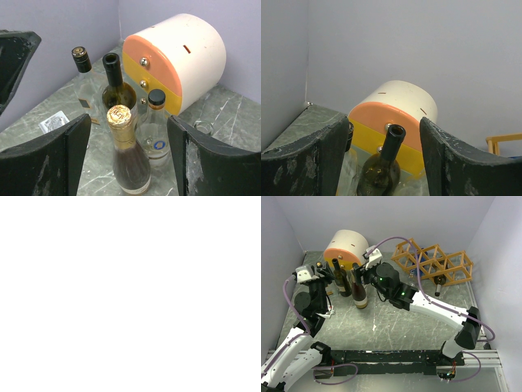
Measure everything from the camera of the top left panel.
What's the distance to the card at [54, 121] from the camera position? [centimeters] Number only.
57.1
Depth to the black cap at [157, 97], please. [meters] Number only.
0.289
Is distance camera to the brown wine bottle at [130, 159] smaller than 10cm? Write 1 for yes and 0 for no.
0
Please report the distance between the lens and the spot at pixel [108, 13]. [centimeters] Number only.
70.3
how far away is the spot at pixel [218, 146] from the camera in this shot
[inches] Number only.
3.0
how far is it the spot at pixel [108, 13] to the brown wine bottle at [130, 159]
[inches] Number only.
24.4
